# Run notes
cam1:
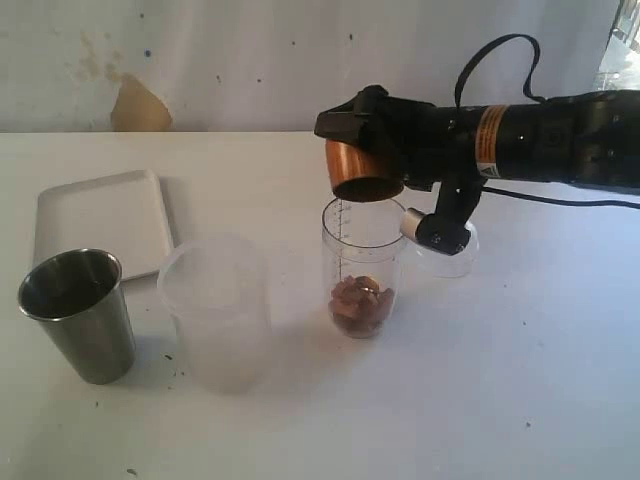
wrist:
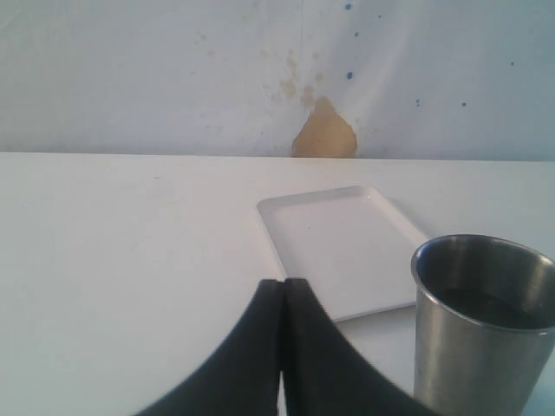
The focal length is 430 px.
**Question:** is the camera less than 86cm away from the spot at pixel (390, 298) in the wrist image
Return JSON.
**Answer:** {"result": true}

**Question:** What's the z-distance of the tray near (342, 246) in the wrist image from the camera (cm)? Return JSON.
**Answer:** {"result_cm": 51}

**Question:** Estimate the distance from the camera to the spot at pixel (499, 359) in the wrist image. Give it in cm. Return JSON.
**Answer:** {"result_cm": 22}

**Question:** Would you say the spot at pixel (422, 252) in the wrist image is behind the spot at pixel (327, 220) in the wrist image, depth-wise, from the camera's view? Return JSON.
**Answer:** {"result": false}

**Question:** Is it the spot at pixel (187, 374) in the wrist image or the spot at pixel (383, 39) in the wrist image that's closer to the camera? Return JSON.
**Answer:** {"result": "spot at pixel (187, 374) in the wrist image"}

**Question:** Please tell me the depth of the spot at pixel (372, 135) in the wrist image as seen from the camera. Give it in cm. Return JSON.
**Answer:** {"result_cm": 75}

